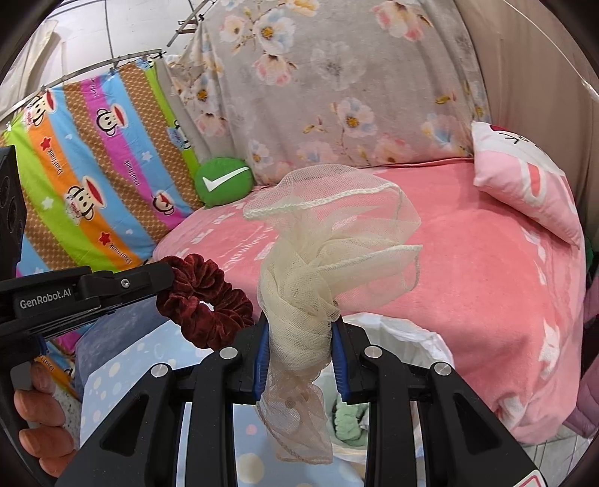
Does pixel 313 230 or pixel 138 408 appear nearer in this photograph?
pixel 138 408

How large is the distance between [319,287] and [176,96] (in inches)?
58.57

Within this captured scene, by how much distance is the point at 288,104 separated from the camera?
2.870ft

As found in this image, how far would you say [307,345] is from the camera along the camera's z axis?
3.62 inches

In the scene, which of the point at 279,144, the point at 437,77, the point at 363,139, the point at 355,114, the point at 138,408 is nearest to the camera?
the point at 138,408

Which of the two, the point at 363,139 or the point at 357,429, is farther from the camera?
the point at 363,139

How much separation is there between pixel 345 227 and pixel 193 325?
0.109m

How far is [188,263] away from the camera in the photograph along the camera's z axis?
0.154 metres

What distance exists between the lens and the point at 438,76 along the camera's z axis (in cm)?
50.7

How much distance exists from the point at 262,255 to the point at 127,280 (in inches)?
21.44

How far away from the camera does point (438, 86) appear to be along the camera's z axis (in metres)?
0.539

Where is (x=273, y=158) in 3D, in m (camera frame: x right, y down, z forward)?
(-0.142, -0.491, 1.146)

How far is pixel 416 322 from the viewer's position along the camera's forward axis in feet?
1.083

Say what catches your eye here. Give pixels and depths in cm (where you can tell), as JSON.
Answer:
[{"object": "bin", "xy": [408, 330], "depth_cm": 32.4}, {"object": "cream mesh cloth", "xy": [322, 255]}]

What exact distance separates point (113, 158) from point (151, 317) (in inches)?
31.34

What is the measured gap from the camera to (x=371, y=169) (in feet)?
2.991

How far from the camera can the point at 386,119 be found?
0.730m

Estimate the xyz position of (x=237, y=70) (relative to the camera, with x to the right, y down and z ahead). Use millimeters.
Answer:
(-303, -871, 832)
